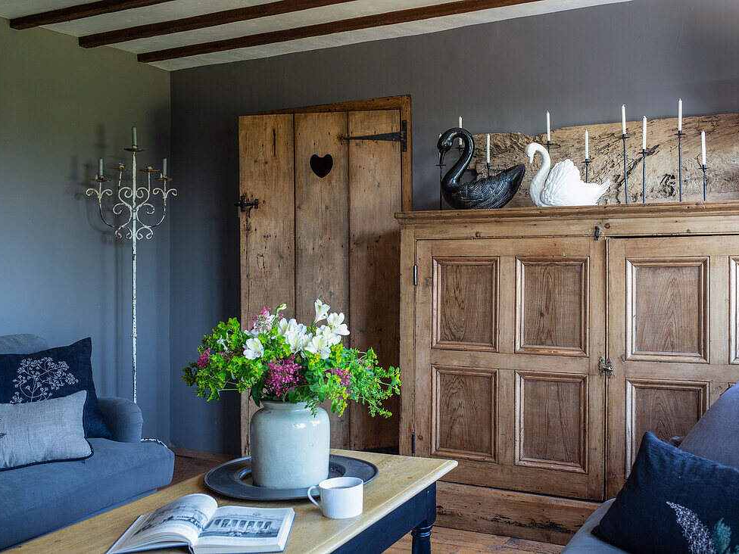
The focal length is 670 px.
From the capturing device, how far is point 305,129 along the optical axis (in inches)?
147

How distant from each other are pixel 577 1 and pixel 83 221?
9.47 feet

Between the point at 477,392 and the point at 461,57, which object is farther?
the point at 461,57

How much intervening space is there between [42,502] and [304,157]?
2.14m

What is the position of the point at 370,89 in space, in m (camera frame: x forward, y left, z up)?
(3.74, -0.01, 1.04)

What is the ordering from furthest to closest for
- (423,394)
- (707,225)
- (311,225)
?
(311,225)
(423,394)
(707,225)

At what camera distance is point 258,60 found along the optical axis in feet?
13.4

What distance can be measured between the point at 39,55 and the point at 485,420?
9.83ft

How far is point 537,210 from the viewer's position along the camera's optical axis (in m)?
2.81

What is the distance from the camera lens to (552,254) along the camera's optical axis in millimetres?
2826

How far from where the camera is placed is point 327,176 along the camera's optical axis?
3.70 metres

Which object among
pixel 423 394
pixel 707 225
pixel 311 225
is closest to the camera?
pixel 707 225

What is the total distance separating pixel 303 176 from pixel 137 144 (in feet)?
3.79

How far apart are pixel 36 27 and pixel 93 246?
1.21 meters

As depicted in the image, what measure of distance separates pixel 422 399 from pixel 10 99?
258 centimetres

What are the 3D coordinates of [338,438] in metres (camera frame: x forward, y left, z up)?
(3.64, 0.17, -0.88)

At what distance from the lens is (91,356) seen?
154 inches

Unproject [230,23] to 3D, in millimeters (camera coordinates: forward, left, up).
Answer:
(3567, 733, 1338)

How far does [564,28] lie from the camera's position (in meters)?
3.28

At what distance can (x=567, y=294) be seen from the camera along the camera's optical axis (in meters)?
2.81

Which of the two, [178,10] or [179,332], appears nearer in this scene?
[178,10]

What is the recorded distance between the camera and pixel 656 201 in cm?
308

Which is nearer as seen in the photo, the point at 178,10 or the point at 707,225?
the point at 707,225
